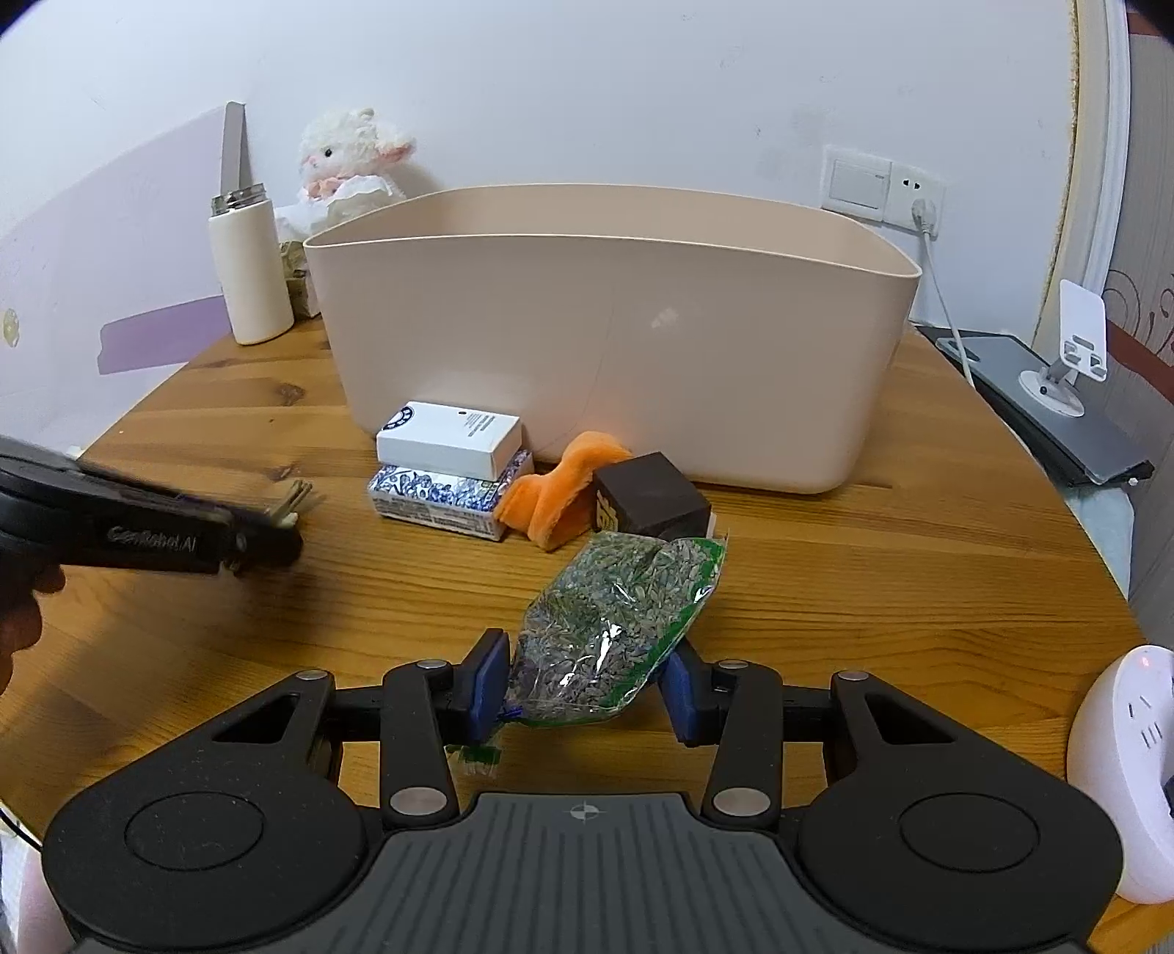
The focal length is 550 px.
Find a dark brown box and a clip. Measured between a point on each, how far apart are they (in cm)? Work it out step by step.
Dark brown box: at (650, 503), depth ≈ 20.7 cm
Clip: at (290, 503), depth ≈ 25.3 cm
Gap across the image ≈ 17.6 cm
Depth gap = 25.3 - 20.7 = 4.6 cm
Straight-line distance = √(gap across the image² + depth gap²) = √(17.6² + 4.6²) = 18.2 cm
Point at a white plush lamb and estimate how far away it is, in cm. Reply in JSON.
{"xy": [353, 162], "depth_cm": 49.5}
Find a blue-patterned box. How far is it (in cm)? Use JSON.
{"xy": [434, 498], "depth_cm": 22.9}
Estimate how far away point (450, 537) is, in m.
0.239
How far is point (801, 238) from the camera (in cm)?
32.7
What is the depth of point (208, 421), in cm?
33.6
